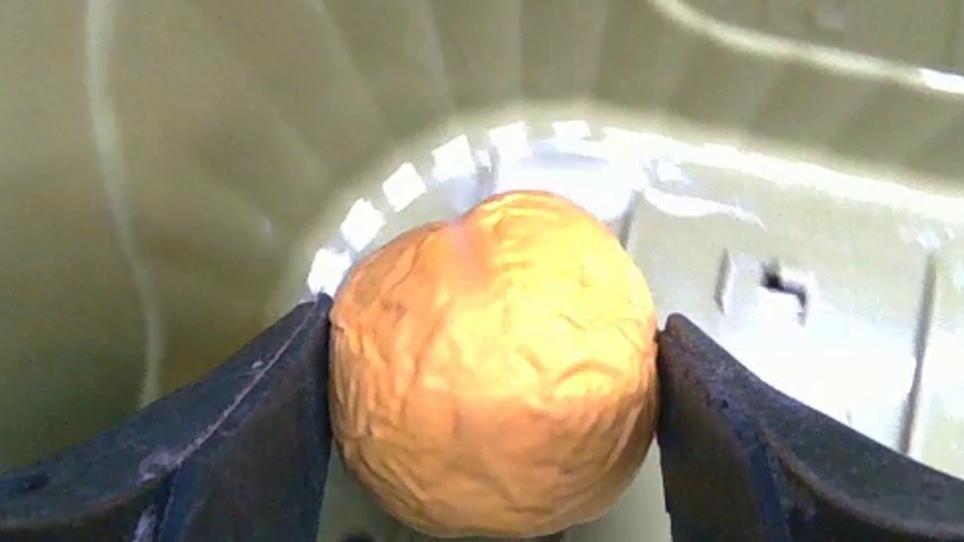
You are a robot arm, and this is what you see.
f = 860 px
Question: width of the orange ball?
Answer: 4.7 centimeters

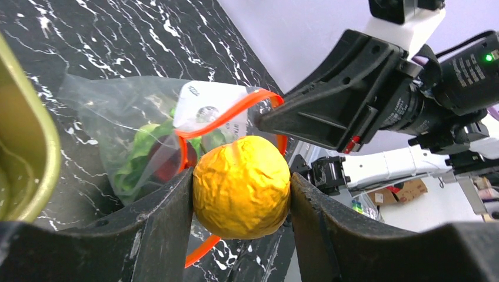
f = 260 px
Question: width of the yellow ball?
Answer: 4.6 centimeters

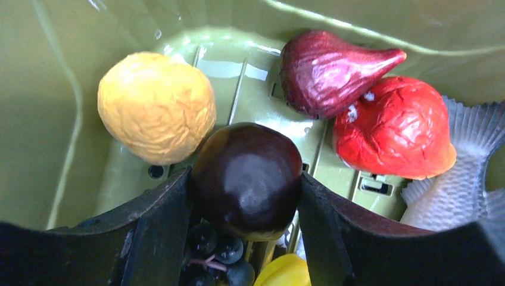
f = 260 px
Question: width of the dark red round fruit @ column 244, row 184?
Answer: 5.3 centimeters

